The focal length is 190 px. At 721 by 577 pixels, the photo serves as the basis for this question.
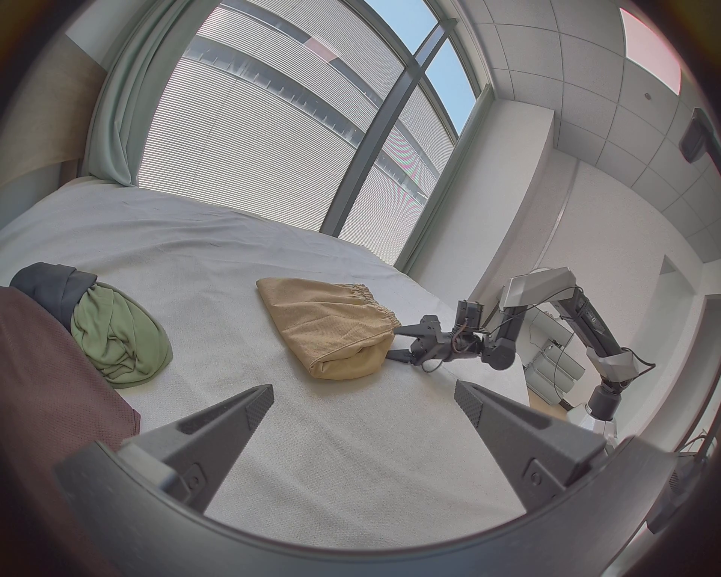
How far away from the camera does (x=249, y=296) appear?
337 mm

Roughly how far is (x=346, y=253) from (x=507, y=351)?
0.91 meters

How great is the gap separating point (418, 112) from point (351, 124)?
721 millimetres

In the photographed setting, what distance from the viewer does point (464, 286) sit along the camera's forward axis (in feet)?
6.15

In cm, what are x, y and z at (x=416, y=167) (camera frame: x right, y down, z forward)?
(54.0, -115.9, 164.3)

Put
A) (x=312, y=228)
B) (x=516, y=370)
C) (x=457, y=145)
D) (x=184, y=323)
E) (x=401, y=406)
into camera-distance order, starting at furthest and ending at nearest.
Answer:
(x=457, y=145) → (x=312, y=228) → (x=516, y=370) → (x=401, y=406) → (x=184, y=323)

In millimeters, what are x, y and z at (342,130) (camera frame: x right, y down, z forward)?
(-123, -1116, 1134)

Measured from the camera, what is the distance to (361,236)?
66.26 inches

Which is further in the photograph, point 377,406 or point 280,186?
point 280,186

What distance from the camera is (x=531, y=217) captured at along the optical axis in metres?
1.91

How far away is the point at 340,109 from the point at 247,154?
70.0 cm

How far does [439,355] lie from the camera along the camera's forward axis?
0.36 metres

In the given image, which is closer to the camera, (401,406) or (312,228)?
(401,406)

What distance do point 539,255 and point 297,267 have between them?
278.0 cm

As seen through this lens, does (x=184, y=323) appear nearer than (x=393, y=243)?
Yes

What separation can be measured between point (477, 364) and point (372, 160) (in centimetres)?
143.8

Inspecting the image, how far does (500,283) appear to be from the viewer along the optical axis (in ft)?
6.88

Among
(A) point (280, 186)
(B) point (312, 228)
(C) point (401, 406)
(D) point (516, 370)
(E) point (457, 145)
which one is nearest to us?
(C) point (401, 406)

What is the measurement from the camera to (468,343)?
14.10 inches

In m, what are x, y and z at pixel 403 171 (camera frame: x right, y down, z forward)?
(0.385, -1.057, 1.567)

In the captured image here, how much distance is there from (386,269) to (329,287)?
2.753ft

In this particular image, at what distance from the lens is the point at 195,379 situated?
0.16m

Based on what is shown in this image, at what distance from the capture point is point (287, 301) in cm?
34.0
